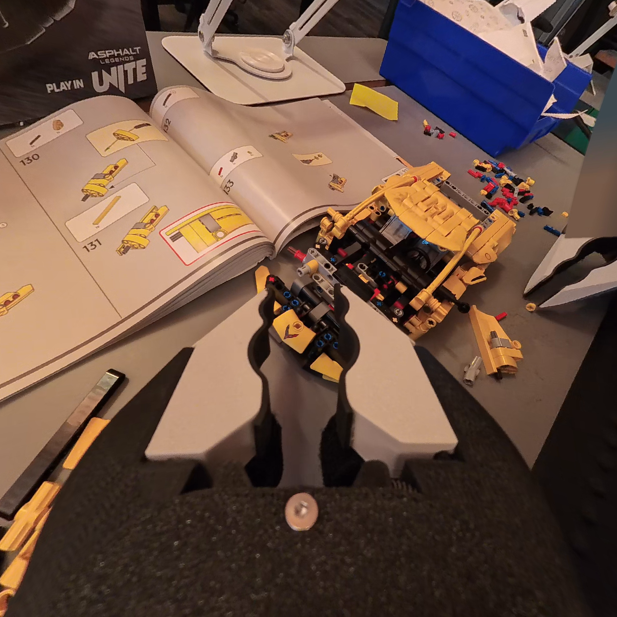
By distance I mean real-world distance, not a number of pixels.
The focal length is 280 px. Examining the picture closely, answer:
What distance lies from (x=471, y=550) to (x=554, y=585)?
0.01 m

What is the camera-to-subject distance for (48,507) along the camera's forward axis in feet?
0.40

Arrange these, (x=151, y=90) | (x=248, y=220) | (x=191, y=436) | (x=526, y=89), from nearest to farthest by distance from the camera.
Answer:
(x=191, y=436)
(x=248, y=220)
(x=151, y=90)
(x=526, y=89)

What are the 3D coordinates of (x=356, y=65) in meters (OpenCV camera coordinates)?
(0.086, -0.436, 0.519)

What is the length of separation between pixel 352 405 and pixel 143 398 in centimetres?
5.6

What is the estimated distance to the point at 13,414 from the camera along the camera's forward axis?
14.0 cm

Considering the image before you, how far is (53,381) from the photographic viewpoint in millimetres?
152

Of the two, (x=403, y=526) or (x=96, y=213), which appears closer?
(x=403, y=526)

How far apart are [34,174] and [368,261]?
258 millimetres

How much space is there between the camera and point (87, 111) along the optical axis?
228 millimetres

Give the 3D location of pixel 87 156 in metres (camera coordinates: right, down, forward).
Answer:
(-0.164, -0.112, 0.212)

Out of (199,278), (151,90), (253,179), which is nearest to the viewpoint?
(199,278)

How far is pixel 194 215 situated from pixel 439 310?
183 mm

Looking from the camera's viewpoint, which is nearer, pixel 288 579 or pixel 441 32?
pixel 288 579

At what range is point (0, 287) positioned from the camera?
0.17 meters

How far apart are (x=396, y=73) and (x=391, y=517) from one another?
0.65m

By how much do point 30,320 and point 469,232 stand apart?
293 mm

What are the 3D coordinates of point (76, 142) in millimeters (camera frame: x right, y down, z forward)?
(-175, -125, 216)

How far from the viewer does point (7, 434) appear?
136mm

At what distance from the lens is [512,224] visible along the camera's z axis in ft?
0.89

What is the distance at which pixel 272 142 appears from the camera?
294mm

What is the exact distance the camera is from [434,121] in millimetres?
477

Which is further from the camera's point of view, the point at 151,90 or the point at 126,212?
the point at 151,90
